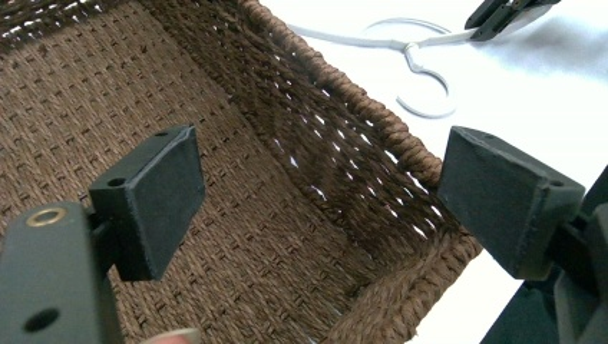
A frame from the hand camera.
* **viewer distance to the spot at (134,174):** 7.0 centimetres
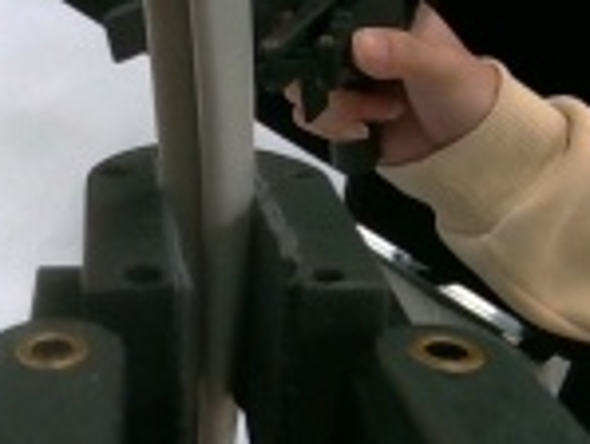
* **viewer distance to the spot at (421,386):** 7.6 centimetres
